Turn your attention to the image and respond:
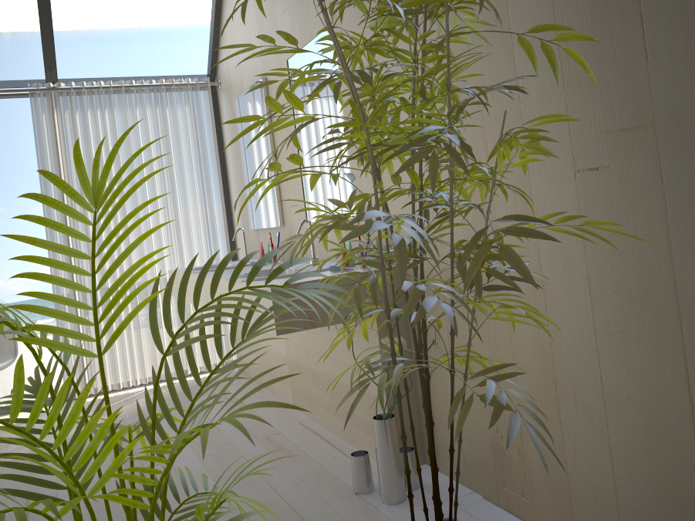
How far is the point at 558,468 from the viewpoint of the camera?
6.45ft

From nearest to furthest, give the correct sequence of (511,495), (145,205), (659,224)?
(145,205), (659,224), (511,495)

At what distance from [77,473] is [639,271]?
1.25m

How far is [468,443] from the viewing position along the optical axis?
2397mm

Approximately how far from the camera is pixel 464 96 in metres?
2.10

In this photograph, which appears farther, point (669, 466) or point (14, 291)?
point (14, 291)

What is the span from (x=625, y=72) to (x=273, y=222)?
2.75 meters

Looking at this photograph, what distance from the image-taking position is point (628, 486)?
1724 millimetres

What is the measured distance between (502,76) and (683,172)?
25.8 inches

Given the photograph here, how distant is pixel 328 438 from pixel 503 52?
1.96 m

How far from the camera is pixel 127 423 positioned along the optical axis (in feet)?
12.7

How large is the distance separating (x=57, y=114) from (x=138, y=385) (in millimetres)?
1914

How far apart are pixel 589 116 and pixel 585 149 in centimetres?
8

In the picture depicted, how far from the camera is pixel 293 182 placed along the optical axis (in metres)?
3.69

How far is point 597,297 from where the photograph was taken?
5.63ft

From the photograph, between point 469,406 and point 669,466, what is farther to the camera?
point 669,466

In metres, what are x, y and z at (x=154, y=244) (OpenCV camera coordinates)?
(-1.34, -0.11, 4.75)

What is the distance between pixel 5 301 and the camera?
44.9 feet

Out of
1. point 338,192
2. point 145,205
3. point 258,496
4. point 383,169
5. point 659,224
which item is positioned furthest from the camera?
point 338,192

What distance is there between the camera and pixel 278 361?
3.94 metres

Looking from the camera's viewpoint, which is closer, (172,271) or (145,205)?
(145,205)

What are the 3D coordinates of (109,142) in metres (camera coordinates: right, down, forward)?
(-1.61, -0.80, 4.58)

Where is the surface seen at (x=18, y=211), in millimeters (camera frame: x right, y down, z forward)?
(-6617, -999, 13747)
